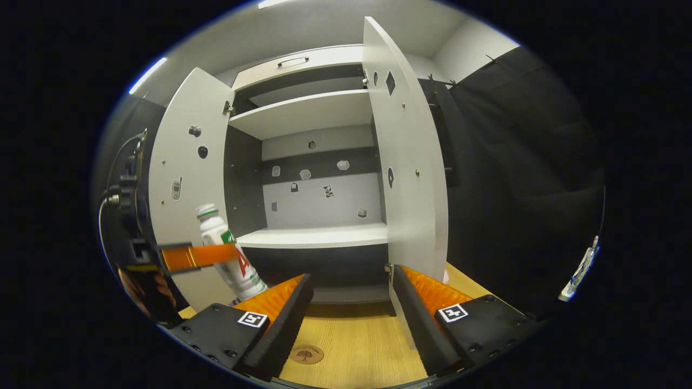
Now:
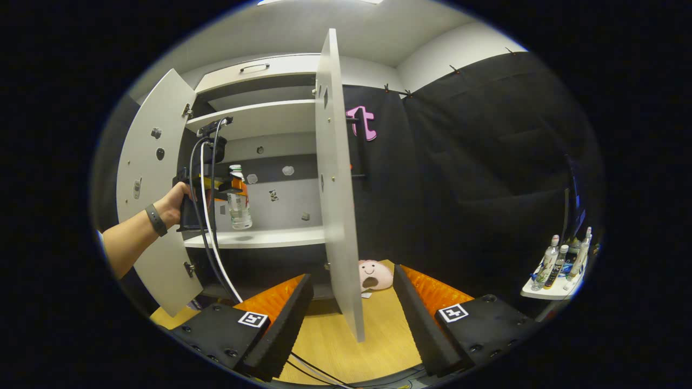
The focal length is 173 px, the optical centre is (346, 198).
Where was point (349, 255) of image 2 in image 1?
[434, 263]
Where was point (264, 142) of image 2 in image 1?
[315, 136]
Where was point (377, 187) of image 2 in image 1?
hidden
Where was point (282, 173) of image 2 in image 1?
[337, 168]
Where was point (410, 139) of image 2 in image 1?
[463, 130]
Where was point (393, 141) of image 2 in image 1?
[448, 133]
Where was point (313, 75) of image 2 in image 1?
[359, 66]
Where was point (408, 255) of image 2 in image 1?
[462, 255]
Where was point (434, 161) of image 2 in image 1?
[490, 154]
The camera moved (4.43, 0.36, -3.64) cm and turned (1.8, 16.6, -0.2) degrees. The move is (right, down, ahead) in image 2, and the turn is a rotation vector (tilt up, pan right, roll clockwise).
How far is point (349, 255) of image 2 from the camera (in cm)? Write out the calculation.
Same point in image 1: (434, 263)
Lens distortion: too large to triangulate
Depth by eye ≈ 22.1 cm
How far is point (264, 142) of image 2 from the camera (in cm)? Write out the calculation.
Same point in image 1: (315, 136)
Lens distortion: too large to triangulate
Depth by eye ≈ 75.4 cm
